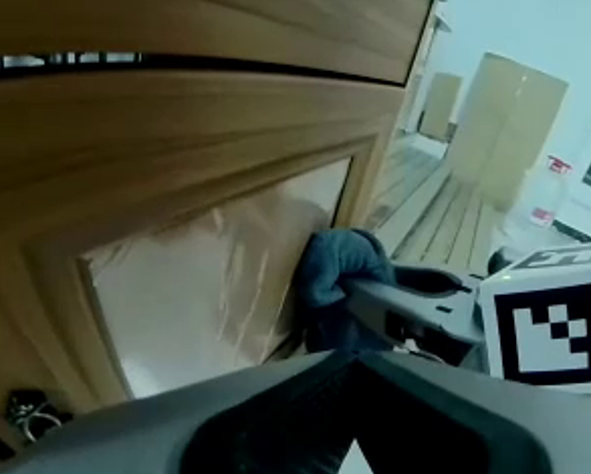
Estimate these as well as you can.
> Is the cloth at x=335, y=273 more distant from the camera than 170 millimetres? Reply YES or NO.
YES
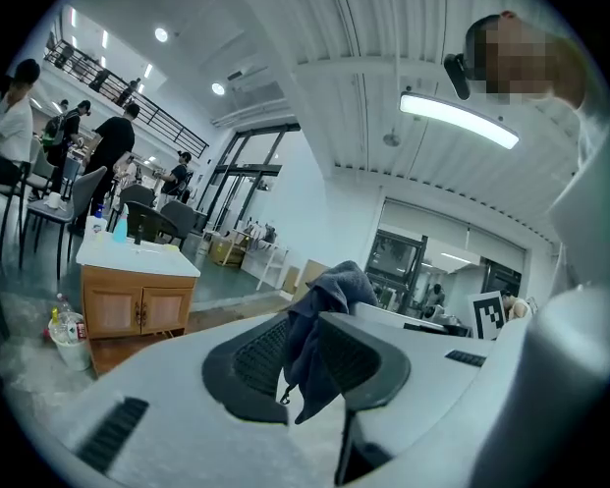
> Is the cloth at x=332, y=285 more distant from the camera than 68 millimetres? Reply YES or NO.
YES
